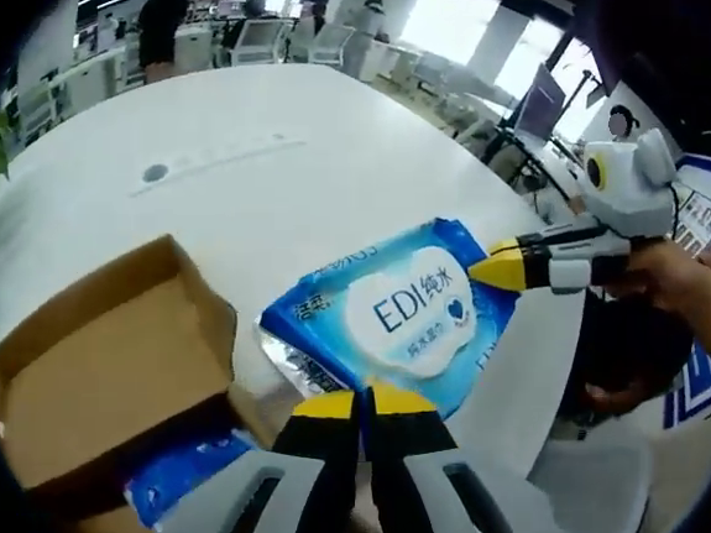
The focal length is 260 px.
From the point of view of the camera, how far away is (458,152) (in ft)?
1.918

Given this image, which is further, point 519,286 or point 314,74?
point 314,74

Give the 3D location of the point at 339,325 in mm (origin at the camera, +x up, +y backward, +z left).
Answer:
(-30, -130, 8)

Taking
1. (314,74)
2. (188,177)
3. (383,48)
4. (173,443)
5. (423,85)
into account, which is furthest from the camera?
(423,85)

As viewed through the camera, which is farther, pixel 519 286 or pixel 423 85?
pixel 423 85

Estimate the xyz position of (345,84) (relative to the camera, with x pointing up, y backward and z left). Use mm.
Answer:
(583, -693, 37)

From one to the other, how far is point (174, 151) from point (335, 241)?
30.7 centimetres

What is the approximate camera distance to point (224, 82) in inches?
20.50

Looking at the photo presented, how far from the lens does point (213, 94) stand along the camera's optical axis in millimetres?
459

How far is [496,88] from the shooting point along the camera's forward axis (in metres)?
3.066

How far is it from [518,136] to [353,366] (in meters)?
0.759

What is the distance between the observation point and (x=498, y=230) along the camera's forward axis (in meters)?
0.422

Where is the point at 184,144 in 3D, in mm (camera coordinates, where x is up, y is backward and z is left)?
(201, -327, 281)

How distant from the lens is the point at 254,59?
5.731ft

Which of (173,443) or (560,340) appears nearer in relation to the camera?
(173,443)

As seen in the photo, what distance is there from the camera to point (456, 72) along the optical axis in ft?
10.408

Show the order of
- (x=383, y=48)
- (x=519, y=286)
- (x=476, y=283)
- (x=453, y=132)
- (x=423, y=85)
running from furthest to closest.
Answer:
1. (x=423, y=85)
2. (x=383, y=48)
3. (x=453, y=132)
4. (x=476, y=283)
5. (x=519, y=286)

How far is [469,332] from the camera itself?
0.165 metres

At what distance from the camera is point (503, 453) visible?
0.192 m

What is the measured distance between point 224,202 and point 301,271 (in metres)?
0.135

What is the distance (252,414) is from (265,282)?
0.154 m

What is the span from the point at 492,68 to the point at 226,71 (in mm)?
4506

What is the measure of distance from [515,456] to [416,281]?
24.4 cm
